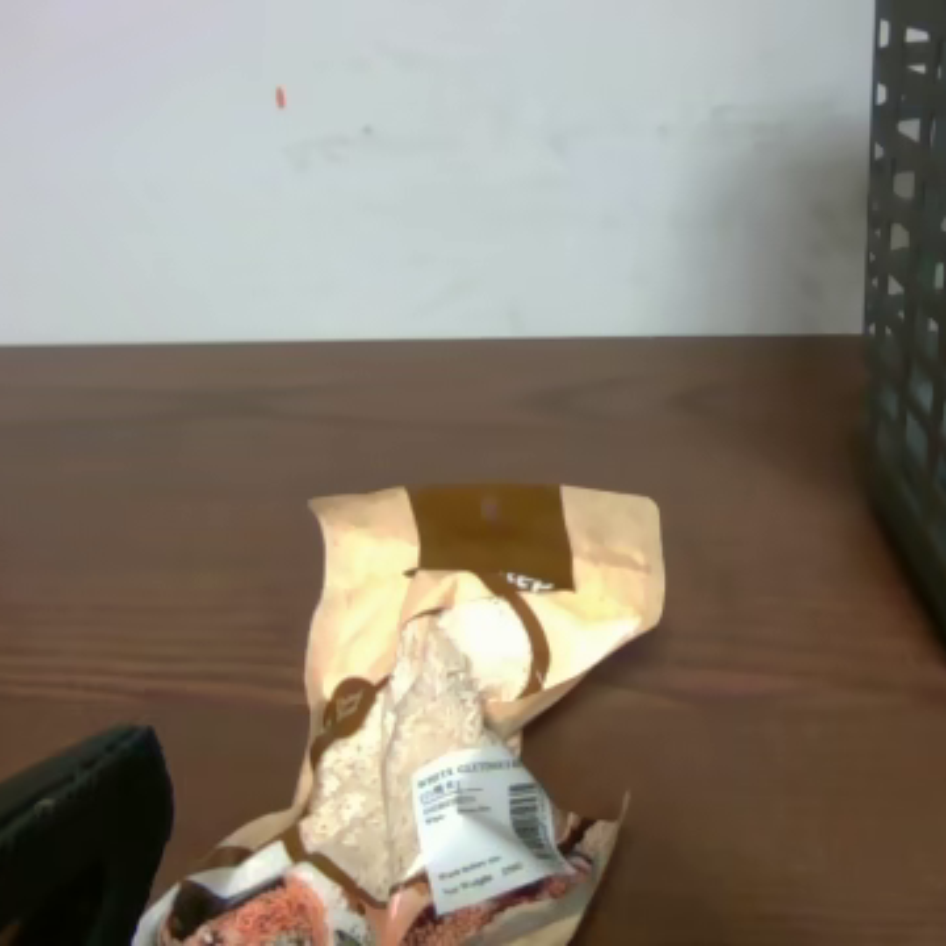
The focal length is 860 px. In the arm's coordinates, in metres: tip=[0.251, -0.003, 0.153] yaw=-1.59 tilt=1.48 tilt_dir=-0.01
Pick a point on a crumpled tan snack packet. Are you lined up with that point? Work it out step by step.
Crumpled tan snack packet: at (474, 697)
Going straight down, the gripper lands: below the picture
Gap right in the picture ≈ -0.035 m
Gap up in the picture ≈ 0.135 m
Picture right, in the arm's axes = (cos(yaw), sin(yaw)) = (cos(-1.59), sin(-1.59)) = (-0.019, -1.000)
Picture up, in the arm's axes = (-sin(yaw), cos(yaw)) = (1.000, -0.019)
Move = gap right * picture right + gap up * picture up = -0.035 * (-0.019, -1.000) + 0.135 * (1.000, -0.019) = (0.136, 0.032) m
Target = tip + move = (0.251, -0.003) + (0.136, 0.032) = (0.387, 0.029) m
Length of the move = sqrt(0.136^2 + 0.032^2) = 0.140 m
Lined up (within 0.02 m)? 0.140 >= 0.02, so no
